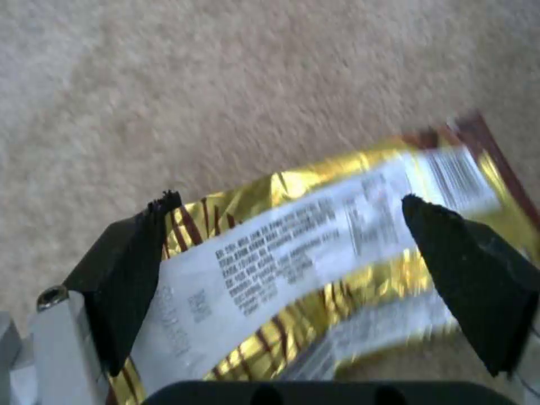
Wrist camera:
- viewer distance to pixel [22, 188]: 13 cm
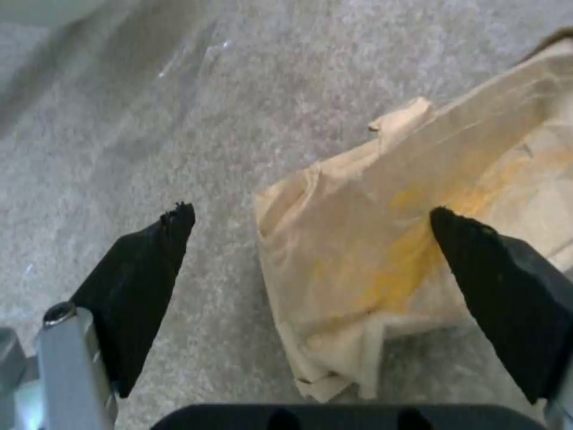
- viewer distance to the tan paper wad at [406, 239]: 12 cm
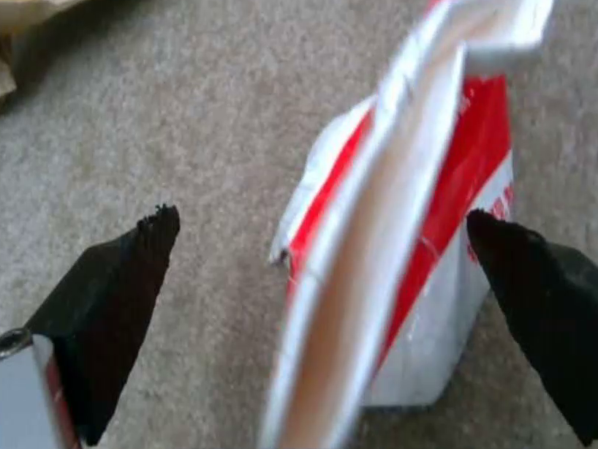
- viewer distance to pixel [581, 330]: 8 cm
